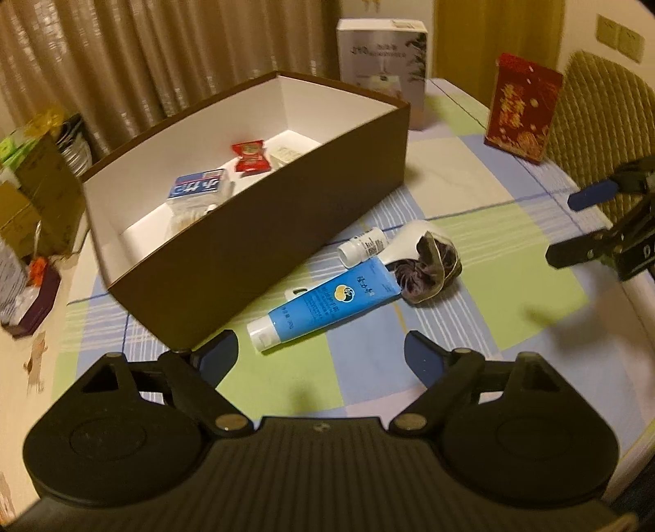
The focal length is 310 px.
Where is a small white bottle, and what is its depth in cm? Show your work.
Pixel: (362, 246)
Edges: (340, 258), (385, 235)
Size in pixels = √((385 - 340)² + (258 - 235)²) = 51 px
Physical size ≈ 5.1 cm
Distance = focal length × physical size / size in pixels = 310 × 5.1 / 51 = 31.0 cm
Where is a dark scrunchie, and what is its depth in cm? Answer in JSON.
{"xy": [428, 272], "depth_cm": 24.3}
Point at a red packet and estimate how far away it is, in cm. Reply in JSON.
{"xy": [251, 158], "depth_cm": 41.7}
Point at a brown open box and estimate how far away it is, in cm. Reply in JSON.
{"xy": [254, 246], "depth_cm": 25.3}
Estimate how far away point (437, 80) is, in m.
0.642
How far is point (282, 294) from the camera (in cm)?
29.7
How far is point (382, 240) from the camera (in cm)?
30.2
